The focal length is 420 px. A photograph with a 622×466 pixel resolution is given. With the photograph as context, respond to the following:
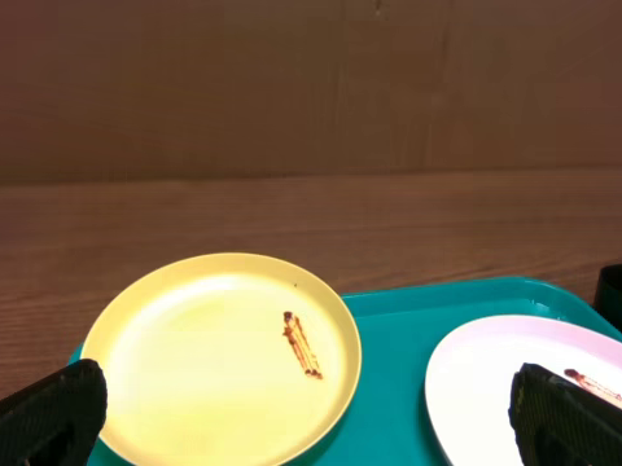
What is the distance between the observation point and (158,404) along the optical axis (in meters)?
0.264

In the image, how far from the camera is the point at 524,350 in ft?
1.058

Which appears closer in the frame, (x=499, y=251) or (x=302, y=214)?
(x=499, y=251)

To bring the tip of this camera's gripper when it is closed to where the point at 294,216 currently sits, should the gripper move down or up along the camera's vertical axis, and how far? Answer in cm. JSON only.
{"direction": "up", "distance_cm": 5.4}

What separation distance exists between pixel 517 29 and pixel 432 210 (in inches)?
10.69

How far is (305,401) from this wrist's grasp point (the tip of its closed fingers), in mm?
195

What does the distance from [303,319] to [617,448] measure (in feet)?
0.890

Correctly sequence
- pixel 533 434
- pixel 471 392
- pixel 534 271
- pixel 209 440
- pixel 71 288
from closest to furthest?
pixel 533 434 < pixel 209 440 < pixel 471 392 < pixel 71 288 < pixel 534 271

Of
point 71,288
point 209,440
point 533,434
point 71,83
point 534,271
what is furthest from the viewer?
point 71,83

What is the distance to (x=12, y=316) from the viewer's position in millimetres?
343

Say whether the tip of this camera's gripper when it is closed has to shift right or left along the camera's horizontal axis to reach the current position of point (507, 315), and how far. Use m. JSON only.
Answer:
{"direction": "right", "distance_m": 0.157}

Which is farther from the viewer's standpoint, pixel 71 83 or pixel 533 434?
pixel 71 83

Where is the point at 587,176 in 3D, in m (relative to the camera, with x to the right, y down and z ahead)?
(0.439, -0.089, 0.663)

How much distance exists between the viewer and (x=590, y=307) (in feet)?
1.142

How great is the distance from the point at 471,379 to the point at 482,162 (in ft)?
1.469

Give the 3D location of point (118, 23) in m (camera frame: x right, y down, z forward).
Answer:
(-0.223, -0.243, 0.485)

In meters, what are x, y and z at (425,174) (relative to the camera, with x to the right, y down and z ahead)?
(0.176, -0.091, 0.647)

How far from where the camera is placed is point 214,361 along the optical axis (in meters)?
0.296

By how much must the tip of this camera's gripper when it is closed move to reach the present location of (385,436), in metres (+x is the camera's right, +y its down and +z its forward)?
(0.048, 0.094, 0.167)

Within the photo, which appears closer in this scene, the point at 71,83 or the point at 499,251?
the point at 499,251

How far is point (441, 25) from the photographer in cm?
54.0

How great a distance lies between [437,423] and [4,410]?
241 mm

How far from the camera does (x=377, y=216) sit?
519 mm

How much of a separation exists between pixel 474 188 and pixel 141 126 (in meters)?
0.467

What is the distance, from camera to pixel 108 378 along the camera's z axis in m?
0.269

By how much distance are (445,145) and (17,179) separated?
0.605 m

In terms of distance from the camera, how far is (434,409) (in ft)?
0.864
